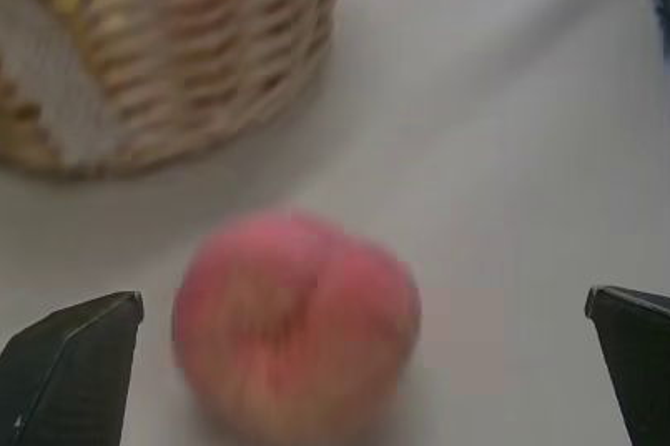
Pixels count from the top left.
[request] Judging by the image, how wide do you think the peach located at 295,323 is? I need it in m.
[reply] 0.055 m.
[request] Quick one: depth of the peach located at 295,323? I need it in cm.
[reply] 14.7 cm.
